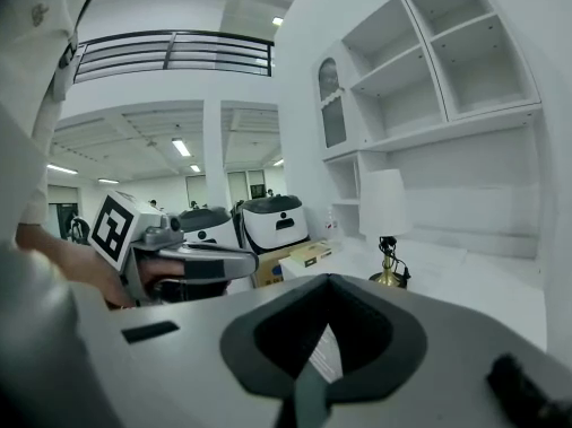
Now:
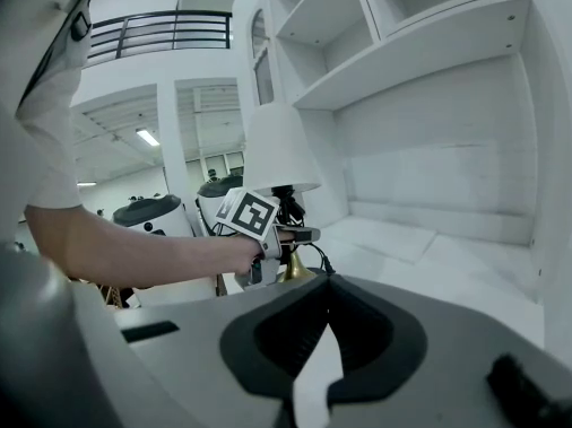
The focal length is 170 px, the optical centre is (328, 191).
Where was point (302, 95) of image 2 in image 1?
[373, 143]
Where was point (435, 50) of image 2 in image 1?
[477, 126]
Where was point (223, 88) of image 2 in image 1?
[261, 112]
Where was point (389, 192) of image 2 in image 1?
[431, 220]
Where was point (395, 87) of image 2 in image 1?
[441, 141]
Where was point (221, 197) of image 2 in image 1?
[270, 214]
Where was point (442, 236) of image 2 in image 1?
[472, 253]
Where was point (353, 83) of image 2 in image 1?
[416, 139]
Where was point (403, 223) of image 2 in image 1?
[441, 244]
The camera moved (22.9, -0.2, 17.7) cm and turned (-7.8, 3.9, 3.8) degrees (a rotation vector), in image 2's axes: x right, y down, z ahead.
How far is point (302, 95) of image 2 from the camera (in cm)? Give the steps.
Match in image 1: (373, 143)
Lens distortion: too large to triangulate
Depth by eye ≈ 50.8 cm
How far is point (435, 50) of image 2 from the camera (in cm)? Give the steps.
Match in image 1: (477, 126)
Lens distortion: too large to triangulate
Depth by eye ≈ 28.3 cm
